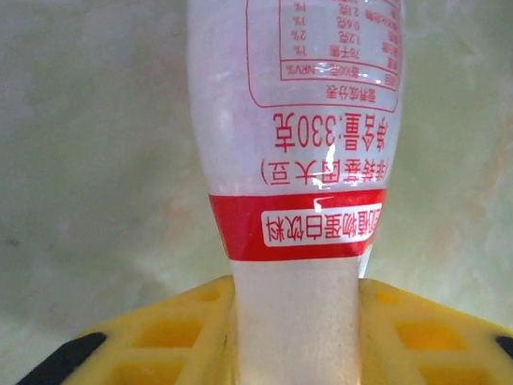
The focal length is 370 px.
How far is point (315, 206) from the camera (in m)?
0.075
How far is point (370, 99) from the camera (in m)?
0.079
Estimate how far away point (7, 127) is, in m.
0.120
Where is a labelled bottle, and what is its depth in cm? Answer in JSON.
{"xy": [295, 17], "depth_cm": 7.5}
